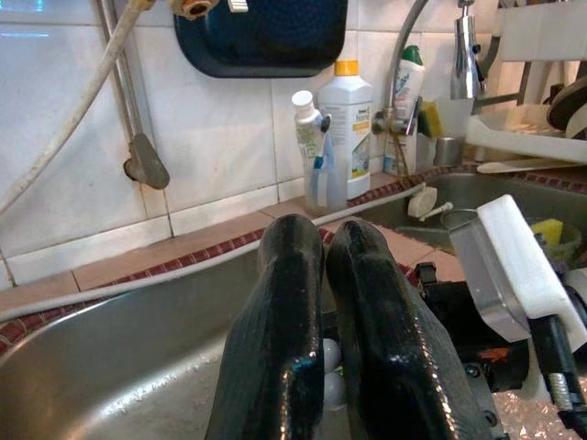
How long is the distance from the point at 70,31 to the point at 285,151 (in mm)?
337

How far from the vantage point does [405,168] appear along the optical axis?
0.75 m

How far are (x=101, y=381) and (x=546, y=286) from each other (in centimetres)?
45.9

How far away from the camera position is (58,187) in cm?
42.6

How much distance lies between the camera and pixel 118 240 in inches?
19.19

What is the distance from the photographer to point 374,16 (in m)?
0.66

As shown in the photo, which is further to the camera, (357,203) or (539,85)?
(539,85)

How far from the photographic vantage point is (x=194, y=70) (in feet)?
1.62

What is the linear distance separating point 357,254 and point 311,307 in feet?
0.07

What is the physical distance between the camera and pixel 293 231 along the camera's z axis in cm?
9.4

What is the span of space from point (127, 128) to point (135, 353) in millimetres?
271

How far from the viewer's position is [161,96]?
1.562 feet

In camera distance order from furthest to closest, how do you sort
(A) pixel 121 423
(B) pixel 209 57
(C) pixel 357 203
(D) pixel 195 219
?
(C) pixel 357 203
(D) pixel 195 219
(B) pixel 209 57
(A) pixel 121 423

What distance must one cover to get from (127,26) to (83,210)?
23.5cm

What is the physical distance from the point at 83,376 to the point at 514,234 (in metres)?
0.45

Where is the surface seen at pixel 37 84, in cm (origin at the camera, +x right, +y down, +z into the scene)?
(-27.3, -14.1, 39.2)

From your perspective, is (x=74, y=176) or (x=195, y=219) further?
(x=195, y=219)

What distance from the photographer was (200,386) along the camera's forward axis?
472 mm

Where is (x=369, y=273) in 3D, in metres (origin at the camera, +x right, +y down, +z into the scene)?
(0.015, 0.011, 0.073)

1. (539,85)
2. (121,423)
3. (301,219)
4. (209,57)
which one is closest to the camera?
(301,219)

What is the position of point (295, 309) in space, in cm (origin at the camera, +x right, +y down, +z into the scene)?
(0.0, 1.6, 6.3)

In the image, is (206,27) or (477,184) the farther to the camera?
(477,184)

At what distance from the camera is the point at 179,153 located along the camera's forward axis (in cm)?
51.2
